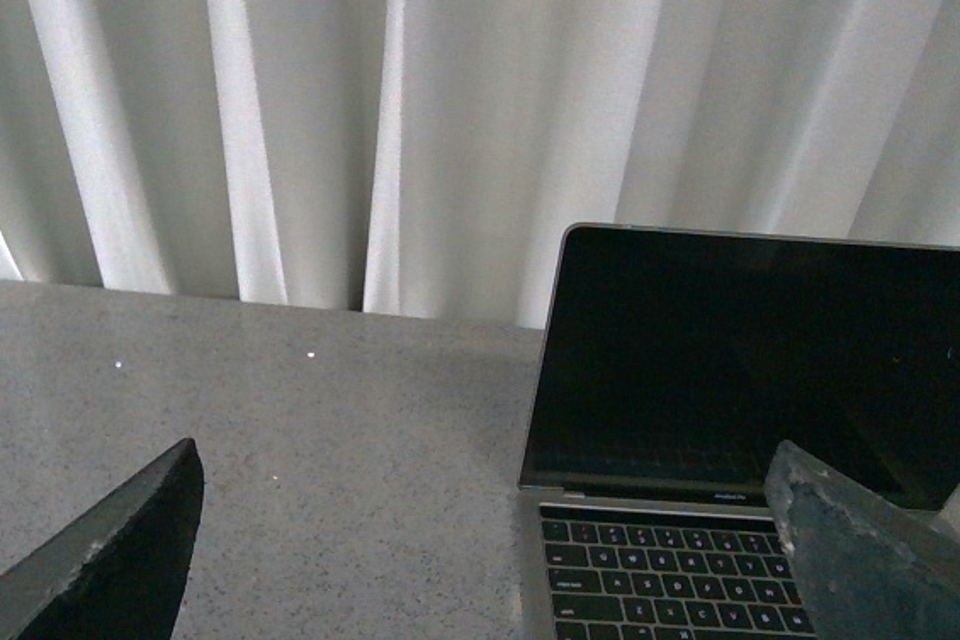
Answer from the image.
1. How much more must the gripper move forward for its fingers to be level with the laptop (meters)?
approx. 0.194 meters
2. left or right of the gripper, the laptop?
right
3. Looking through the gripper camera, what's the vertical distance between the gripper's aim line and the laptop (meters)?
0.275 meters down
